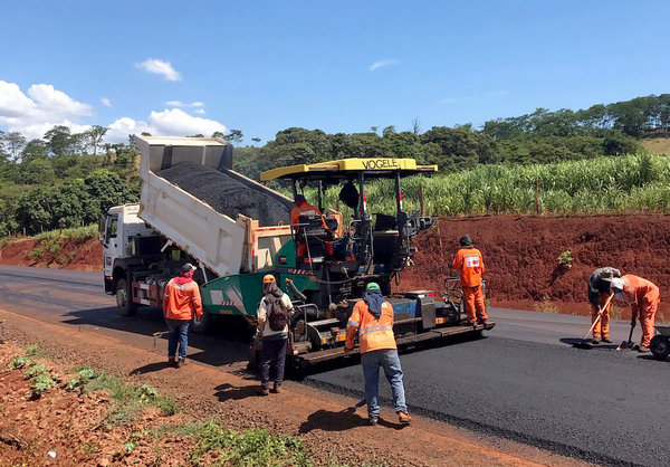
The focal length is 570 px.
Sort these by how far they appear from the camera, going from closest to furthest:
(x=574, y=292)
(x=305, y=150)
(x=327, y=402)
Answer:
(x=327, y=402), (x=574, y=292), (x=305, y=150)

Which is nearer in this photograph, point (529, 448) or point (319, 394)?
point (529, 448)

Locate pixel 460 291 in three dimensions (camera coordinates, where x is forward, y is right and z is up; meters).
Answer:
(10.24, 2.25, -1.03)

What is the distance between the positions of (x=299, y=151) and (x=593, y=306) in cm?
2573

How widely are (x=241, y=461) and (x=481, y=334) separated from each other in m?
5.78

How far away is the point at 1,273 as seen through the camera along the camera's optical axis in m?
29.1

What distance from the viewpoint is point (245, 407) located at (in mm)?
6719

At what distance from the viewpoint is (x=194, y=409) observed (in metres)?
6.77

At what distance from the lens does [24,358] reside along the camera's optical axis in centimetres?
958

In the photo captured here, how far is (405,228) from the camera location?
28.2 ft

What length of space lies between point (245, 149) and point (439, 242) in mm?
8631

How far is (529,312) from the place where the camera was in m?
14.0

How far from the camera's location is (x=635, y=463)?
4840 millimetres

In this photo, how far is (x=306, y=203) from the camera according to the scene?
8758mm

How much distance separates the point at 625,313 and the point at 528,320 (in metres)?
2.65

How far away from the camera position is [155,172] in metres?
12.4

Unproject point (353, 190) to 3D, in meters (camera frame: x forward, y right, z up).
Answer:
(8.76, 0.28, 0.66)

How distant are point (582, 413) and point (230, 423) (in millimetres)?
3749

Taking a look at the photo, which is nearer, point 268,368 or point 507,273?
point 268,368

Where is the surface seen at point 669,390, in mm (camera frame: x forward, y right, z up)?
(6695, 3923, -1840)

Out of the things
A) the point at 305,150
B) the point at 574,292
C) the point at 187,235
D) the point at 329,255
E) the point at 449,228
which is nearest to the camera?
the point at 329,255

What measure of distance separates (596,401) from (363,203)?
13.2ft
